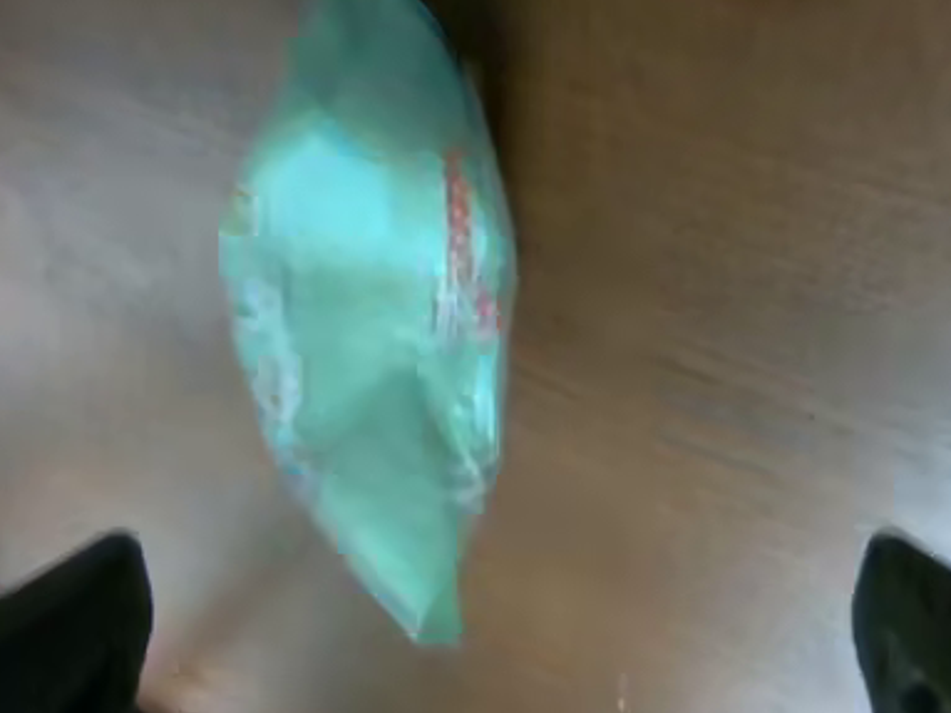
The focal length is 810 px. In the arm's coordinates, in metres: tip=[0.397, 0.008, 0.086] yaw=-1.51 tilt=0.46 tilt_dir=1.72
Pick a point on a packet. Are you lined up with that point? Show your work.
Packet: pixel (376, 336)
Going straight down, the gripper lands at: (693, 265)
Error right in the image ≈ -0.040 m
Error up in the image ≈ 0.003 m
Image right, in the arm's axes = (cos(yaw), sin(yaw)) = (cos(-1.51), sin(-1.51)) = (0.061, -0.998)
Image up, in the arm's axes = (-sin(yaw), cos(yaw)) = (0.998, 0.061)
Move = error right * image right + error up * image up = -0.040 * (0.061, -0.998) + 0.003 * (0.998, 0.061) = (0.001, 0.040) m
Target = tip + move = (0.397, 0.008) + (0.001, 0.040) = (0.398, 0.048) m
Length of the move = sqrt(0.001^2 + 0.040^2) = 0.040 m
Lined up (within 0.02 m)? 0.040 >= 0.02, so no
